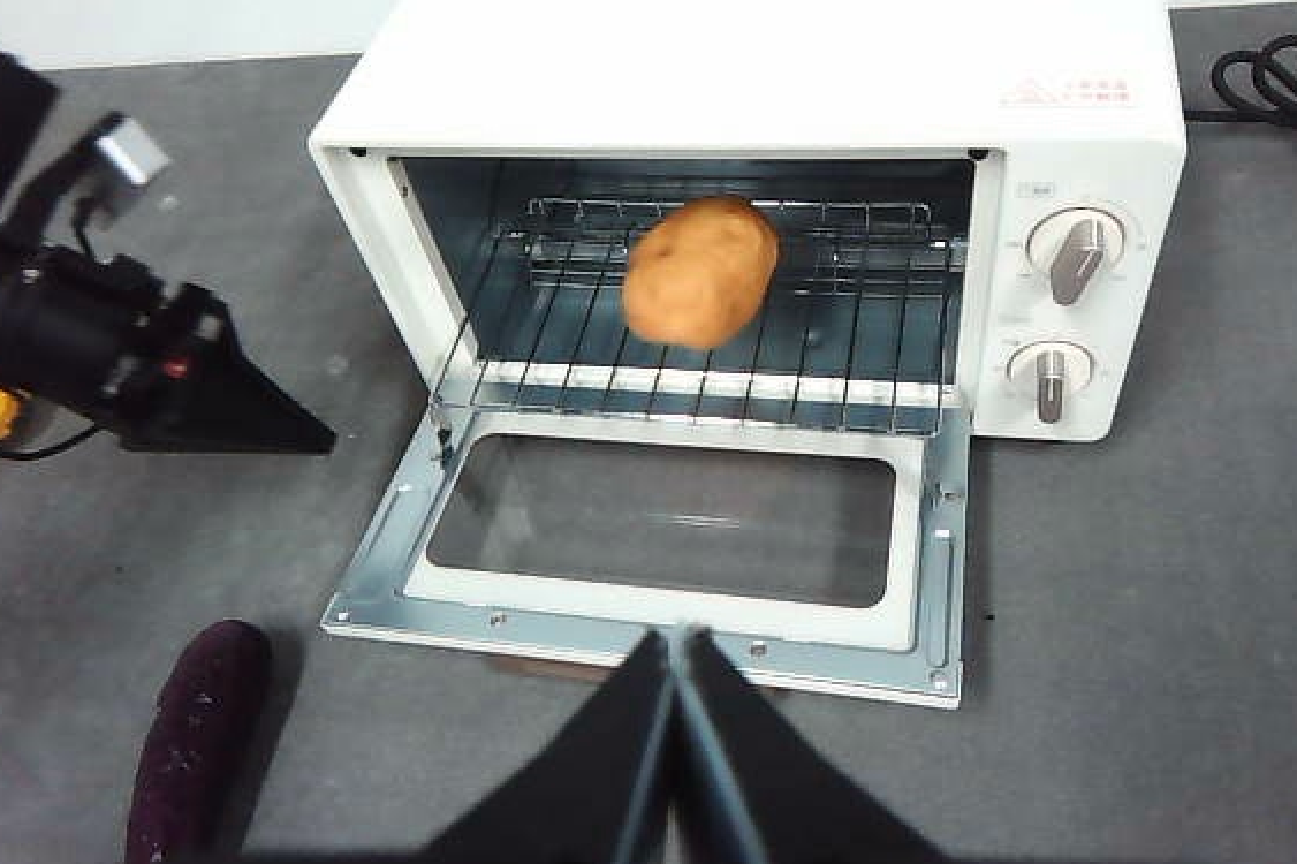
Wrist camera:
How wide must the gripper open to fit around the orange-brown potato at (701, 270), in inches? Somewhere near 2.7 inches.
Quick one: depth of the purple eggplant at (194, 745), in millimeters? That's 461 millimeters.
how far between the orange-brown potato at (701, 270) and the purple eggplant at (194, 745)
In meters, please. Around 0.310 meters.
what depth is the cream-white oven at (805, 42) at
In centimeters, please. Its depth is about 45.4 centimeters.
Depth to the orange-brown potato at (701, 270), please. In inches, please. About 18.8 inches.
